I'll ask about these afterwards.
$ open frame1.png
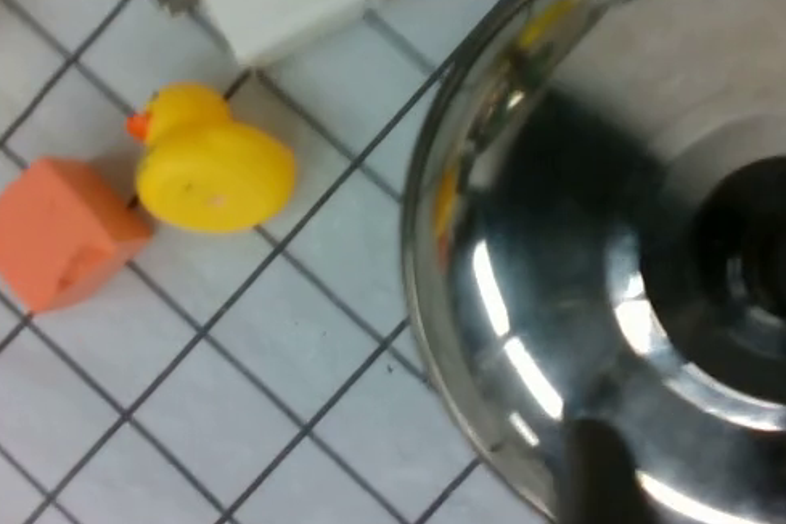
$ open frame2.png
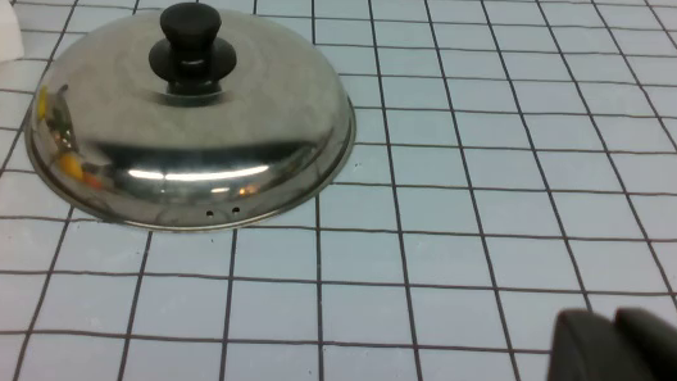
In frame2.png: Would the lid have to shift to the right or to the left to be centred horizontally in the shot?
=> right
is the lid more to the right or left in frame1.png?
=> right
